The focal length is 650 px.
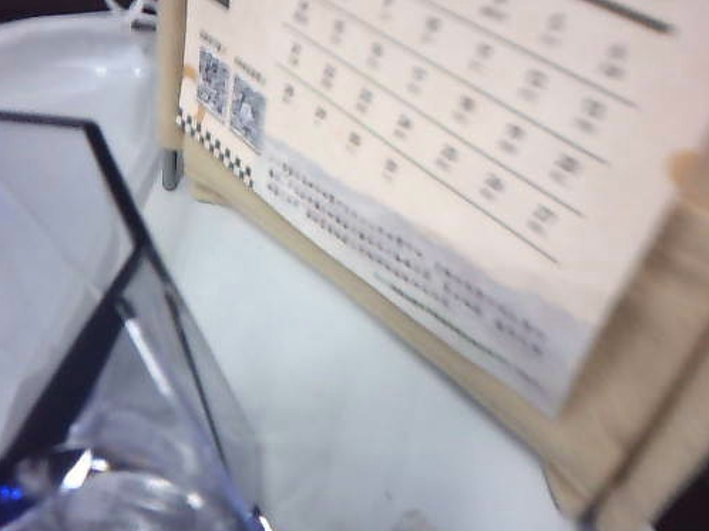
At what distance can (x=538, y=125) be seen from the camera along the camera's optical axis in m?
0.12

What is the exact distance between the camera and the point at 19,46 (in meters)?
0.26

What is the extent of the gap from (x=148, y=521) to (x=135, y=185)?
136mm

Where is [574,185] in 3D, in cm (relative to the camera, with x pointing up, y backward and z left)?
(1.4, -11.8, -3.9)

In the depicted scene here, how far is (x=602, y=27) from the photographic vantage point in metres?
0.11

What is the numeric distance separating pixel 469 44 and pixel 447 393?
92 mm

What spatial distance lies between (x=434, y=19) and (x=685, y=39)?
5.0 centimetres

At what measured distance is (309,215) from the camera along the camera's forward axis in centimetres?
18.3

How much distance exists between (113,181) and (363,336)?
12.2 cm

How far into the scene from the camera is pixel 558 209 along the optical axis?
0.12m

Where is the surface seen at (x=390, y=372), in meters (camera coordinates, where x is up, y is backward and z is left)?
(-0.030, -0.183, -0.010)

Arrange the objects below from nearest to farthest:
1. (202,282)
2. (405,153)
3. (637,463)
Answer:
1. (637,463)
2. (405,153)
3. (202,282)

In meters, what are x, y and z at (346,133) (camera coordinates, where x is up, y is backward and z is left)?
(0.033, -0.162, 0.002)

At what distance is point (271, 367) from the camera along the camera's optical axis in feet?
0.62

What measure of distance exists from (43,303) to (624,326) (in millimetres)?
174

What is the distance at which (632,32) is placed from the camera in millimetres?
104

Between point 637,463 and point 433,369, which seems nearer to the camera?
point 637,463

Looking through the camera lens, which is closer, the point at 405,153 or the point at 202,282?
the point at 405,153

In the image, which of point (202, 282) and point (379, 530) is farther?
point (202, 282)

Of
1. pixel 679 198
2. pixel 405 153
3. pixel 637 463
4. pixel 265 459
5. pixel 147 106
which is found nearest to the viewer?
pixel 679 198

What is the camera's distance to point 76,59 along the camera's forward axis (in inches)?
10.26

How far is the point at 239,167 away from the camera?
205 mm

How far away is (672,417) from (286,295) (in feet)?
0.39
